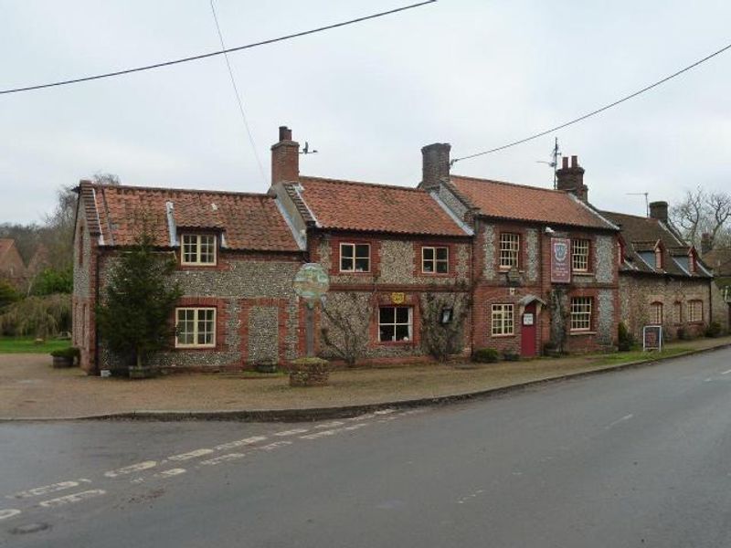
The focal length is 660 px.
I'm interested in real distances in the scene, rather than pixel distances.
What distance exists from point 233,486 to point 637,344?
2944 centimetres

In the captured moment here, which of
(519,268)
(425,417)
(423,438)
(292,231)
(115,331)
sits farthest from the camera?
(519,268)

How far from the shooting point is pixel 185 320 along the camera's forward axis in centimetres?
2141

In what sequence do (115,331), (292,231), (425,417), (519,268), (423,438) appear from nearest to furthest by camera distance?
(423,438) < (425,417) < (115,331) < (292,231) < (519,268)

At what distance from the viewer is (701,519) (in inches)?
247

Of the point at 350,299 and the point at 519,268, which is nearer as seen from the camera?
the point at 350,299

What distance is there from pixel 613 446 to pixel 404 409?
5.52 m

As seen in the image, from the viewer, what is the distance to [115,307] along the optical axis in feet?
64.8

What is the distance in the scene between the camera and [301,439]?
1086 centimetres

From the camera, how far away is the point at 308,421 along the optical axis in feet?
42.7

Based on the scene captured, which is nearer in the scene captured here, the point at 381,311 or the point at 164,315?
the point at 164,315

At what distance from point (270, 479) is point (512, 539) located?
3313 mm

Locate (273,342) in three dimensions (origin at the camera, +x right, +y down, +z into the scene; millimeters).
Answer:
(-3128, 2350, 22516)

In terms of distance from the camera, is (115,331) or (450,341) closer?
(115,331)

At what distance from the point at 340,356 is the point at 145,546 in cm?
1803

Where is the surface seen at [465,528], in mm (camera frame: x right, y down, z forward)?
(910, 2313, 6008)

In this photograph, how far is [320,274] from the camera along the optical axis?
705 inches

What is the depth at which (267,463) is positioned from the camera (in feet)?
29.3

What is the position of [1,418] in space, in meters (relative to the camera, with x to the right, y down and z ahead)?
(-6.90, 2.75, 12.53)

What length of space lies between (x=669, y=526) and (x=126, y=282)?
1718 centimetres

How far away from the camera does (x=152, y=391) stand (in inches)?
660

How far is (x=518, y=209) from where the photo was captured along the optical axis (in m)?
29.4

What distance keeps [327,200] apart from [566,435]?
646 inches
